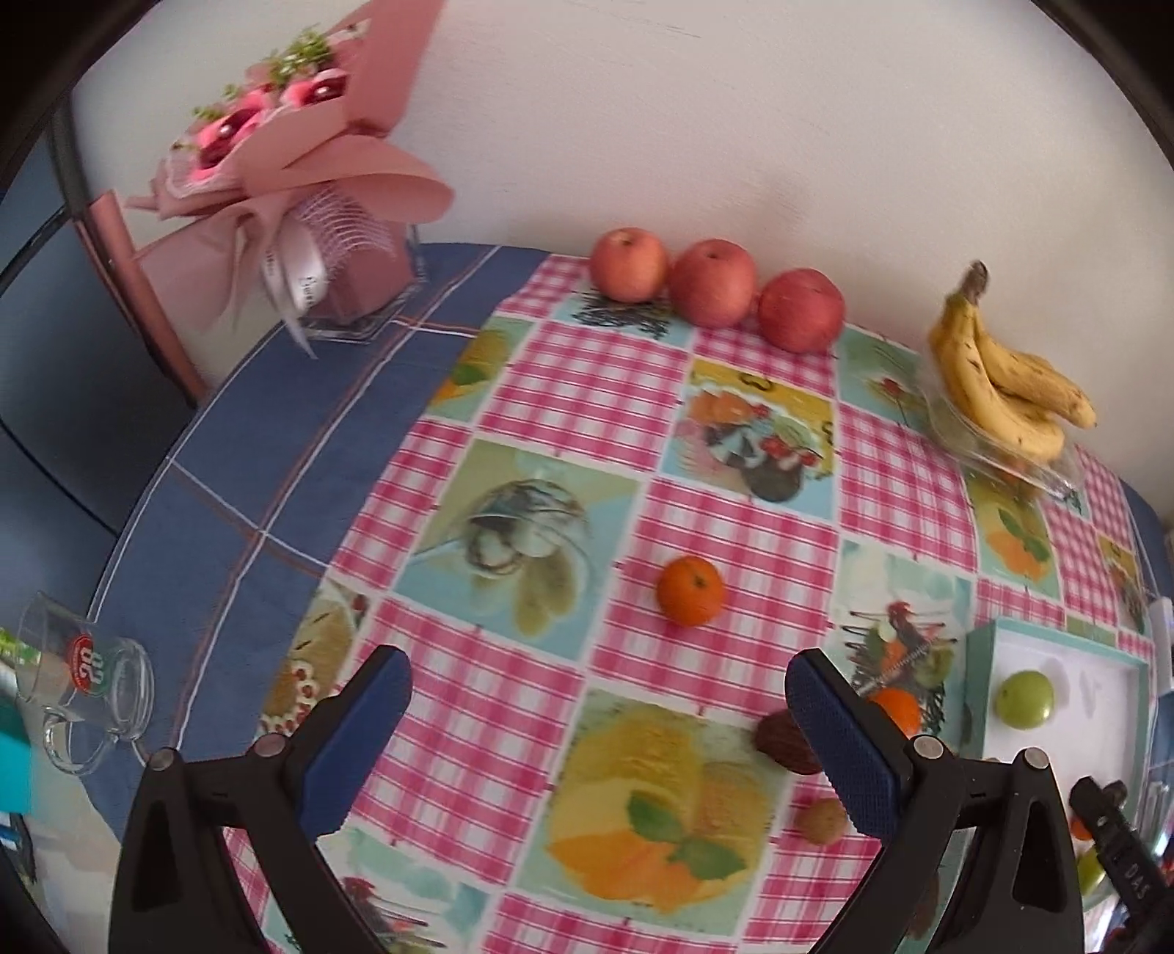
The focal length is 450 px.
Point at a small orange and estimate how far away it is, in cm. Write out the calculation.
Pixel: (688, 591)
Edges: (679, 556), (702, 625)
Size in the image = √((702 − 679)² + (625 − 556)²) = 73 px
Actual size ≈ 3.6 cm
Distance from the camera = focal length × actual size ÷ size in the image = 450 × 3.6 ÷ 73 = 22.2 cm
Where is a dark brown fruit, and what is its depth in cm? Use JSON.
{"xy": [782, 742], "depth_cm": 17.9}
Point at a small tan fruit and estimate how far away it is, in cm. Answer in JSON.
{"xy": [822, 820], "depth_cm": 15.8}
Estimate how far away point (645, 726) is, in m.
0.205
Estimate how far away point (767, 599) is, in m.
0.236
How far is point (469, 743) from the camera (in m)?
0.200
